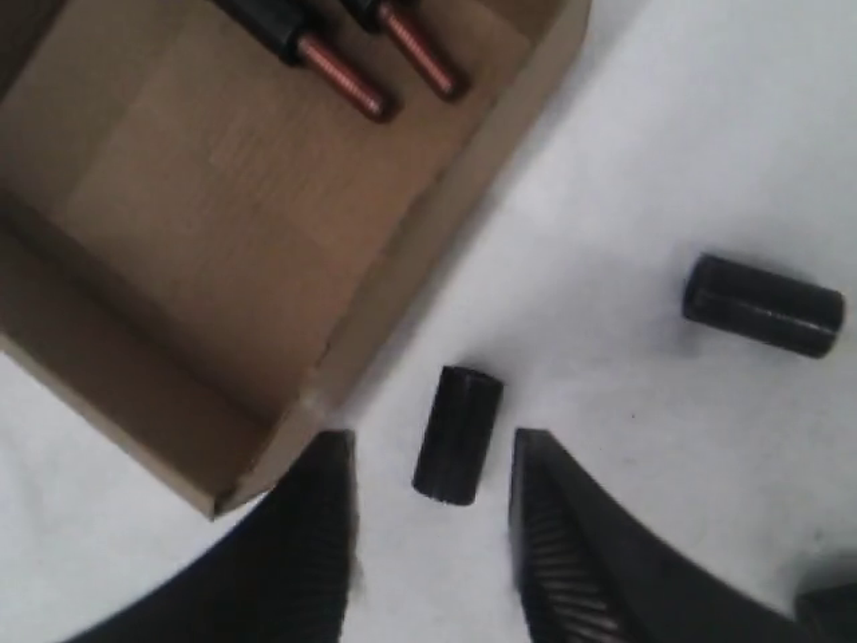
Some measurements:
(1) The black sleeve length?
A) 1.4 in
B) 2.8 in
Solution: A
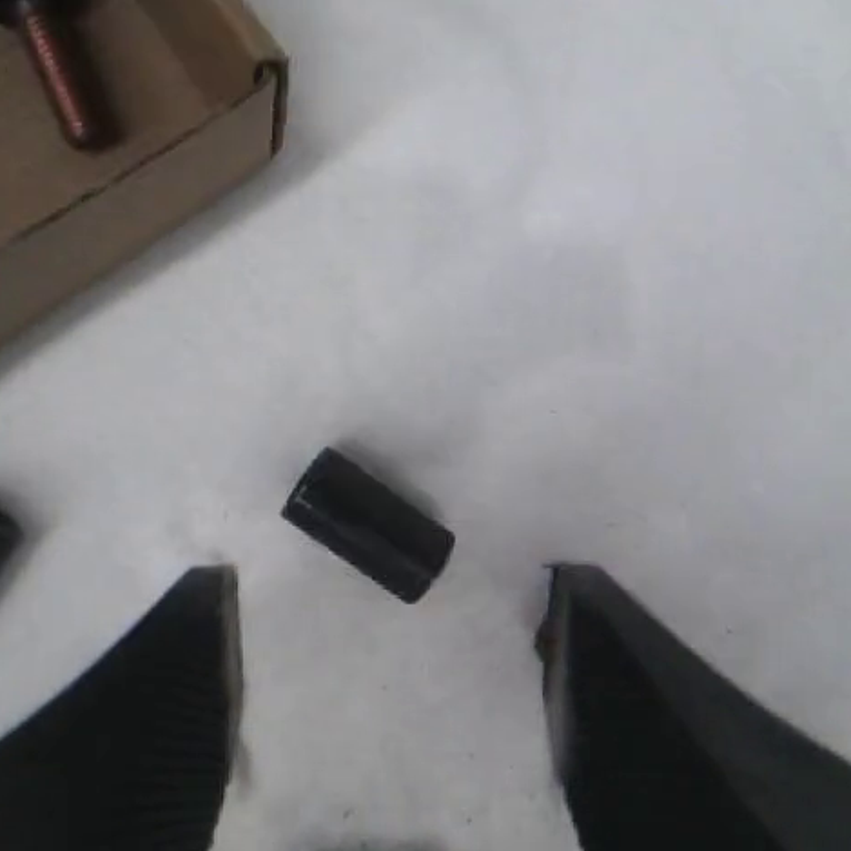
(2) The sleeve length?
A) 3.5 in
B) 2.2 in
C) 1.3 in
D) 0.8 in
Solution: C
